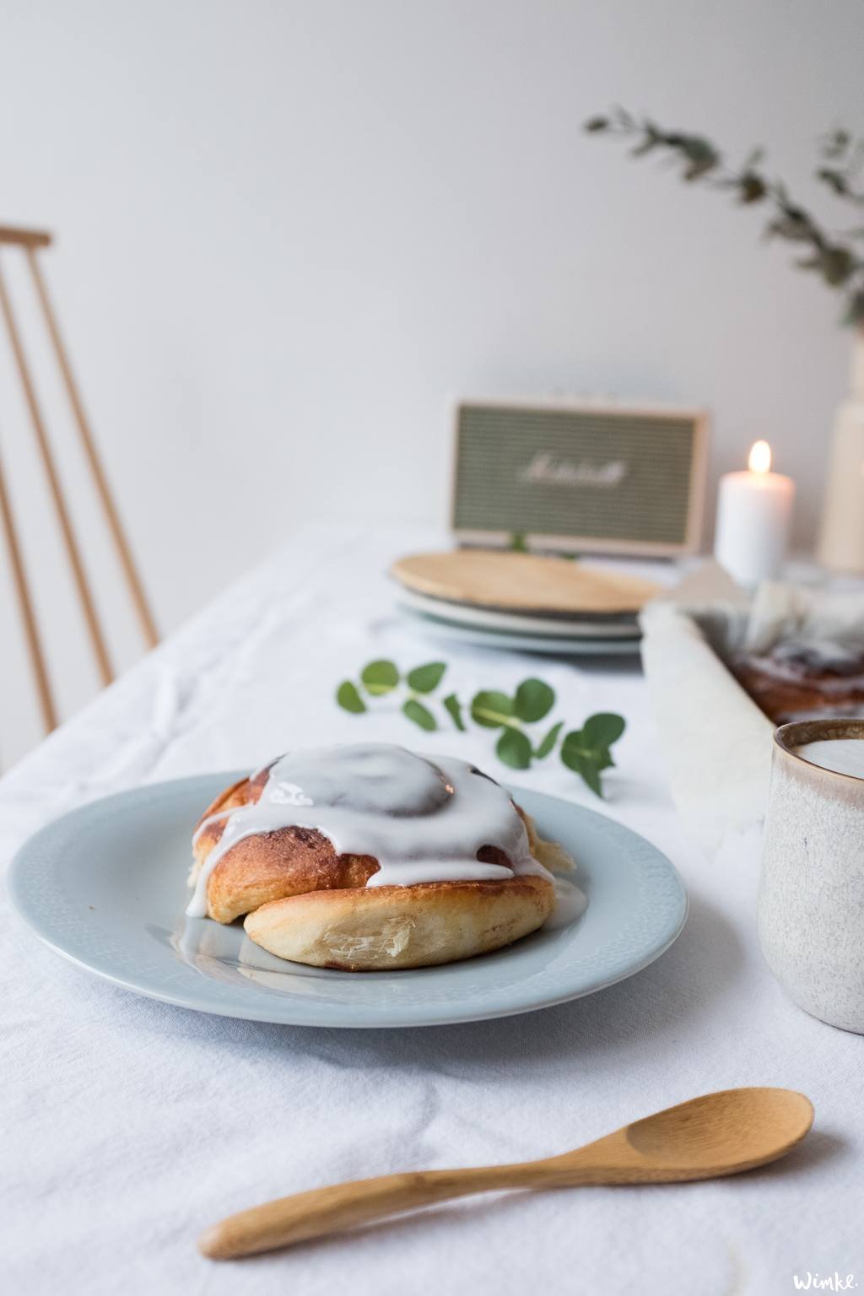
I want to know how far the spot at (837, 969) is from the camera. 710 mm
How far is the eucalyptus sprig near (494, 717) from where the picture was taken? 1060 mm
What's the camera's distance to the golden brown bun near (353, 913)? 708 mm
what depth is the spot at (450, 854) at 732 mm
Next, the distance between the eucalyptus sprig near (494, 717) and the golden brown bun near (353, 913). 363 mm
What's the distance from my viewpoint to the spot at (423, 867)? 723 mm
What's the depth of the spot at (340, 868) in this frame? 726 mm
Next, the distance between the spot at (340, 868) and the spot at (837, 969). 193 mm
